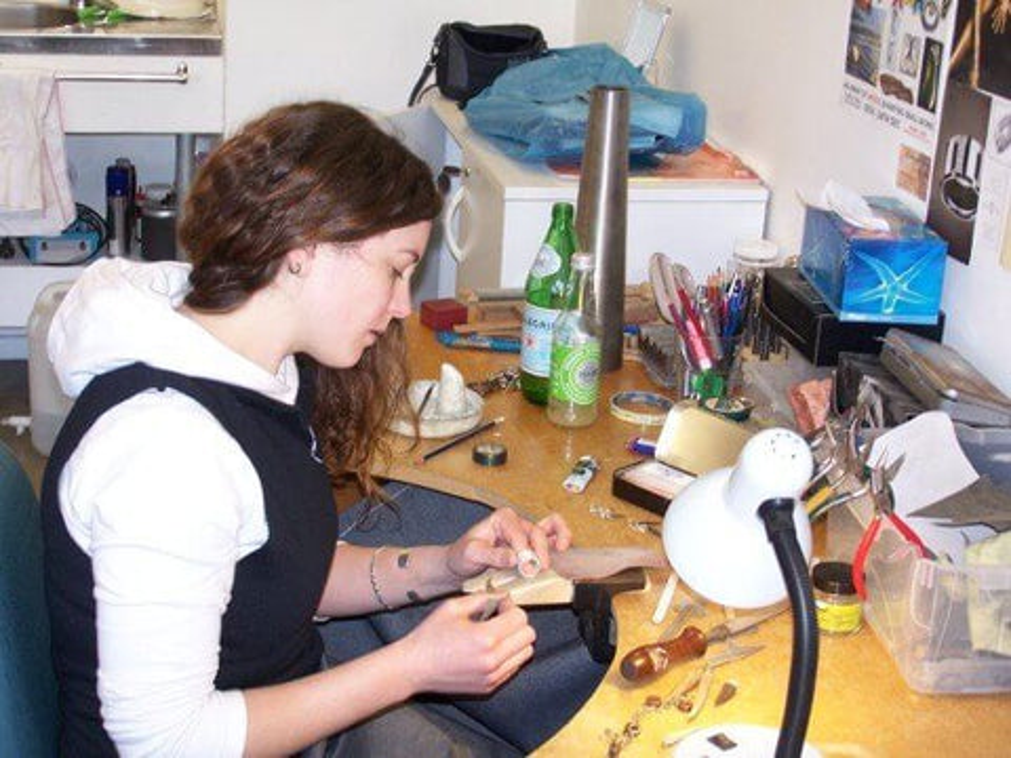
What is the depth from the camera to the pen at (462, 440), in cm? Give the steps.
Edge pixels: (421, 459), (503, 418)
True size across the view ≈ 11.1 cm
Size in the image = sqrt((503 - 421)^2 + (459 - 418)^2) = 92 px
Focal length ≈ 1450 px
Depth = focal length * true size / size in the image = 1450 * 11.1 / 92 = 174.9 cm
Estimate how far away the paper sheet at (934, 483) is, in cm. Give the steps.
Edge pixels: (885, 431), (959, 560)
True size across the view ≈ 14.9 cm
Size in the image = sqrt((959 - 885)^2 + (560 - 431)^2) = 149 px
Depth = focal length * true size / size in the image = 1450 * 14.9 / 149 = 145.0 cm
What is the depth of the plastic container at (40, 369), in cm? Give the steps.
Edge pixels: (49, 284), (47, 455)
True size across the view ≈ 38.1 cm
Size in the image = sqrt((49 - 47)^2 + (455 - 284)^2) = 171 px
Depth = focal length * true size / size in the image = 1450 * 38.1 / 171 = 323.1 cm
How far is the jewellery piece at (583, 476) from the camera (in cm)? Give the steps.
Edge pixels: (593, 456), (569, 493)
True size across the view ≈ 5.0 cm
Size in the image = sqrt((593 - 569)^2 + (493 - 456)^2) = 44 px
Depth = focal length * true size / size in the image = 1450 * 5.0 / 44 = 164.8 cm
